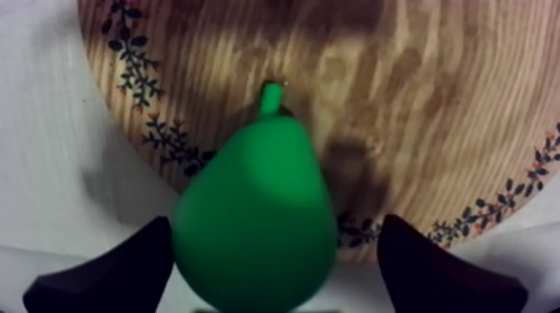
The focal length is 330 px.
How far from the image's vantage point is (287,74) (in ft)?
0.463

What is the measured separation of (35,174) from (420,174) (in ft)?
0.734

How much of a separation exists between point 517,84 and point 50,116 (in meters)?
0.258

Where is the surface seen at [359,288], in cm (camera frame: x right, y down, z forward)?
(4.5, 8.3, 19.1)

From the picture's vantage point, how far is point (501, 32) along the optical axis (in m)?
0.134

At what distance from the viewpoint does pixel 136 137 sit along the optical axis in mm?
142

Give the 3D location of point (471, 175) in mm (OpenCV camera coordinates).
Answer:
(100, 10, 158)

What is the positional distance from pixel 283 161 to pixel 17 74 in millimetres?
161

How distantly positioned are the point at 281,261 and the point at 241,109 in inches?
2.81

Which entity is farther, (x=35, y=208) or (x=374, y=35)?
(x=35, y=208)

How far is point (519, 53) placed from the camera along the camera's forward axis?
5.40 inches

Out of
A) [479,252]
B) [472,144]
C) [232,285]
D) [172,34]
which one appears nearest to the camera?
[232,285]

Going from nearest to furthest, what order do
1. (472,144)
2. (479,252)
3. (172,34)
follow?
1. (172,34)
2. (472,144)
3. (479,252)

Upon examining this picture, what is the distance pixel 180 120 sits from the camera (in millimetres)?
142

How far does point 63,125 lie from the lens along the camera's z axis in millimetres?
145

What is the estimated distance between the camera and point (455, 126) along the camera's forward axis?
15.1cm

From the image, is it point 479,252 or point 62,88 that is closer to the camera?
point 62,88

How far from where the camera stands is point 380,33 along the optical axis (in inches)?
5.35

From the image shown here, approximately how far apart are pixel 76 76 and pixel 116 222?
0.284 feet

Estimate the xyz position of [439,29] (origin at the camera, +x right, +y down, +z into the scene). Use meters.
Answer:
(0.072, -0.062, 0.135)

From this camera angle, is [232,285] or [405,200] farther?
[405,200]

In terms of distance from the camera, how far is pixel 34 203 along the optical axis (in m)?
0.162

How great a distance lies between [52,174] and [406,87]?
0.201 meters
